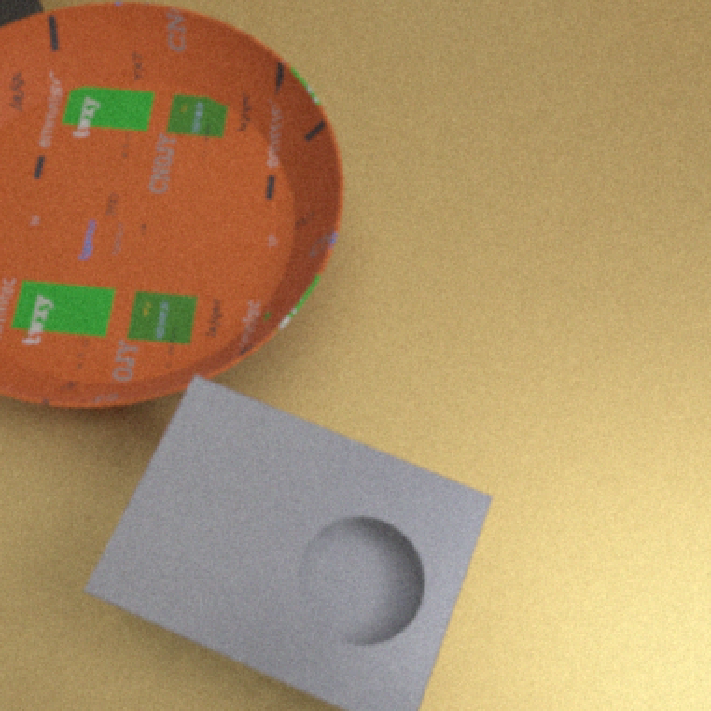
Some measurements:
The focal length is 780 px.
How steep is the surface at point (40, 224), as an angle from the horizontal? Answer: 0°
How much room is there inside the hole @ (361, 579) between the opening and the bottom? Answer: 10 millimeters
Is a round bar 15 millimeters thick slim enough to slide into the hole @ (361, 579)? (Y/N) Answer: Y
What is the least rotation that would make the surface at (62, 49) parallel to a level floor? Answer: 54°
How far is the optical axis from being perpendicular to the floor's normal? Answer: 66°
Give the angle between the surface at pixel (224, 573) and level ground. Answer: 0°
